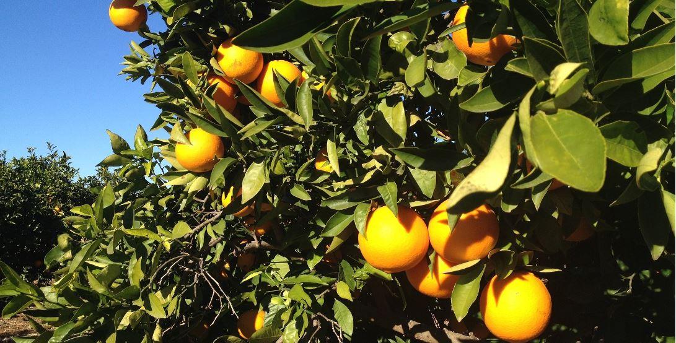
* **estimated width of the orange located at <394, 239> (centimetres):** 7.7
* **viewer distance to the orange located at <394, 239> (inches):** 24.3
